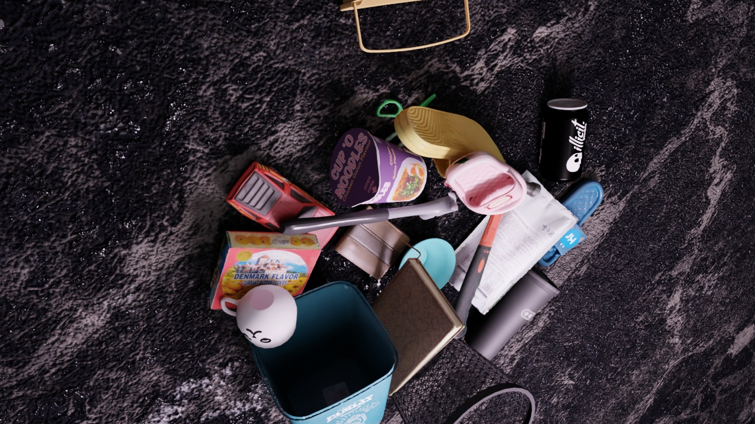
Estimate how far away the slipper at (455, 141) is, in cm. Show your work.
Edges: (394, 118), (504, 161)
Actual size across the view ≈ 19.5 cm
Size in pixels = sqrt((504 - 394)^2 + (161 - 118)^2) = 118 px
Focal length ≈ 540 px
Depth = focal length * actual size / size in pixels = 540 * 19.5 / 118 = 89.2 cm
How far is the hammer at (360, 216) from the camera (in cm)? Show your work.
Edges: (282, 232), (457, 202)
Actual size across the view ≈ 28.5 cm
Size in pixels = sqrt((457 - 282)^2 + (232 - 202)^2) = 178 px
Depth = focal length * actual size / size in pixels = 540 * 28.5 / 178 = 86.5 cm
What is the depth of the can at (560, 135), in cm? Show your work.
Edges: (567, 98), (558, 181)
Actual size across the view ≈ 16.0 cm
Size in pixels = sqrt((567 - 558)^2 + (181 - 98)^2) = 83 px
Depth = focal length * actual size / size in pixels = 540 * 16.0 / 83 = 104.1 cm
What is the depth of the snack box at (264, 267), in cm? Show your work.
Edges: (214, 270), (312, 270)
Actual size across the view ≈ 15.3 cm
Size in pixels = 312 - 214 = 98 px
Depth = focal length * actual size / size in pixels = 540 * 15.3 / 98 = 84.3 cm
